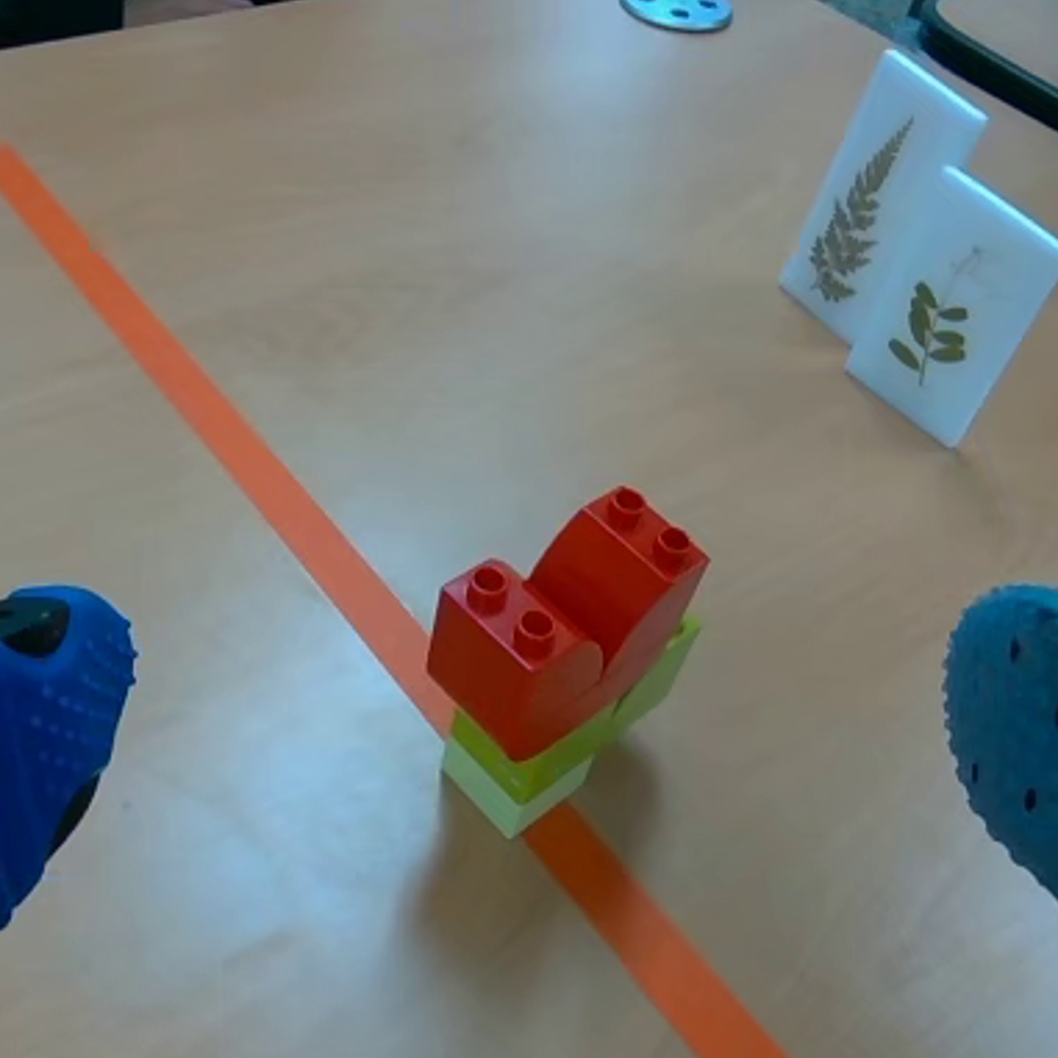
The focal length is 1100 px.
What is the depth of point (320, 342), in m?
0.436
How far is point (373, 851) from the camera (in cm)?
30.6
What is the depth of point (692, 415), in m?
0.437
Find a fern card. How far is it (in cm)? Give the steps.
Pixel: (909, 131)
Edge pixels: (805, 303), (941, 83)
Apparent span = √((941 - 805)² + (303 - 83)²) = 259 px
Actual span ≈ 10.6 cm
Distance from the camera = focal length × actual span / apparent span = 1100 × 10.6 / 259 = 45.0 cm
